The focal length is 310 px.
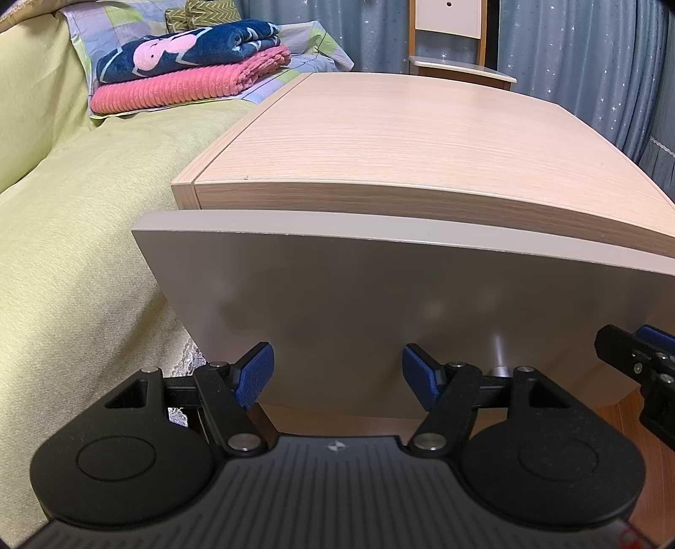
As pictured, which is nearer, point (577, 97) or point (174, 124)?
point (174, 124)

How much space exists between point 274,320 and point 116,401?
0.080 m

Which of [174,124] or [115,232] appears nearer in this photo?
[115,232]

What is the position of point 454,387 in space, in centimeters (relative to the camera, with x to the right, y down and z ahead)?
(3.2, 3.1, 8.5)

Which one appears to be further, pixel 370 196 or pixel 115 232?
pixel 115 232

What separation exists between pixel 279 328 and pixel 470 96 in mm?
320

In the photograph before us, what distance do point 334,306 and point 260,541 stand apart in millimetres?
98

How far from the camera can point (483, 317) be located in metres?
0.122

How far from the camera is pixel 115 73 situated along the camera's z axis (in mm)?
515

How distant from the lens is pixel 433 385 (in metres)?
0.099

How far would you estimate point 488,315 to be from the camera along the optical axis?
0.121m

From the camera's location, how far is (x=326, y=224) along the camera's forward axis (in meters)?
0.110

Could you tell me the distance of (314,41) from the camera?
1.040 meters

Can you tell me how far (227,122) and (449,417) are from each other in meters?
0.565

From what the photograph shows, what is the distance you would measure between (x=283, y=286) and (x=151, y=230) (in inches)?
2.46

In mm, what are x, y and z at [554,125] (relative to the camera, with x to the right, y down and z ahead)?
(222, -164, 253)

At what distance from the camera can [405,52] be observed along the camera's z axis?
1.138m

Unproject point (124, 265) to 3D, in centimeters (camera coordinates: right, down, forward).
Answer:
(-22.3, -1.5, 27.0)

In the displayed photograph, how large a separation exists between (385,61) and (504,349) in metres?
1.467

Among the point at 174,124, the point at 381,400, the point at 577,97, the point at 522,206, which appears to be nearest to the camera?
the point at 522,206

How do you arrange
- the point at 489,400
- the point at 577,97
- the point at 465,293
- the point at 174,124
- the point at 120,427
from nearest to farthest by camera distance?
the point at 120,427 < the point at 489,400 < the point at 465,293 < the point at 174,124 < the point at 577,97

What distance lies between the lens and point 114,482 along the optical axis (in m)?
0.042

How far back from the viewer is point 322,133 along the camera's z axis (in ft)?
0.629
